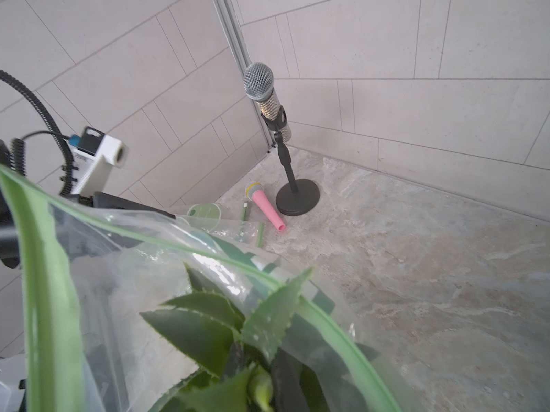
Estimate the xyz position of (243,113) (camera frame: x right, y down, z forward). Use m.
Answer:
(-0.111, -0.290, 0.793)

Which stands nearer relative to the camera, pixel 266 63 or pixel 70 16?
pixel 70 16

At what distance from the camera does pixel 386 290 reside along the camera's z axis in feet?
1.342

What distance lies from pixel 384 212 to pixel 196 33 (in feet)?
2.073

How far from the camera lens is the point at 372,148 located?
57.9 cm

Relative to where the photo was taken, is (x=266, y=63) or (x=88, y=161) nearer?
(x=88, y=161)

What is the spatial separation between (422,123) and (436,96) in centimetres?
5.1

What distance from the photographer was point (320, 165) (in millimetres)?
689

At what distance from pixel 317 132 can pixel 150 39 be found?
47.9cm

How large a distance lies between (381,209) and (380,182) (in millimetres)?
80

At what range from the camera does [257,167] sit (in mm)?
799

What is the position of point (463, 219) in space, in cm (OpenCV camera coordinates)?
(34.0, 2.5, 45.0)

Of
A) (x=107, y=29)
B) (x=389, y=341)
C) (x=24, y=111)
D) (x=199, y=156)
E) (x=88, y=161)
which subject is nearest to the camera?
(x=88, y=161)

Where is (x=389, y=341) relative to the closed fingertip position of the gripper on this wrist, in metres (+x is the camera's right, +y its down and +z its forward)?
(0.181, 0.138, 0.266)

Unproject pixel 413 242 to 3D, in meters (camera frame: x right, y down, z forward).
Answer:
(0.254, 0.066, 0.451)

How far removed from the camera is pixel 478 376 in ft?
1.013

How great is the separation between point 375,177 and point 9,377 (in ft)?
2.586

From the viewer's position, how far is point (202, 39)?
635 mm

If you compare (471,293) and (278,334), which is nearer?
(278,334)

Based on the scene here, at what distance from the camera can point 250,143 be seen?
33.66 inches

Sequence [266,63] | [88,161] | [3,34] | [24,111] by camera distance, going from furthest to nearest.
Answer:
[266,63] → [24,111] → [3,34] → [88,161]

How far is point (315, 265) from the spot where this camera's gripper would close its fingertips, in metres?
0.405

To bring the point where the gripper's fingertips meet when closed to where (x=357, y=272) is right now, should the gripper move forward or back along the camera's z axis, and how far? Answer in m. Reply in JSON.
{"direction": "forward", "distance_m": 0.354}

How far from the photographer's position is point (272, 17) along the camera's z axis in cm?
55.1

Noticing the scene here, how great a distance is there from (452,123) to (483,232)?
0.181m

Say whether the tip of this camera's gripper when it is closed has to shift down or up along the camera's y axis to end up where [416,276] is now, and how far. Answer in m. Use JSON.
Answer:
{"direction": "down", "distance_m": 0.058}

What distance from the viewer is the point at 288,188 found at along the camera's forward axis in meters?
0.645
